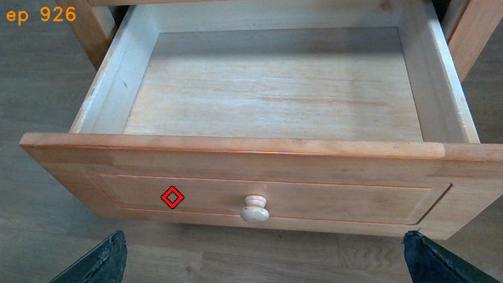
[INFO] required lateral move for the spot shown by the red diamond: left
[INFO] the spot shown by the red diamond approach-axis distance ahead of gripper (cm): 18.0
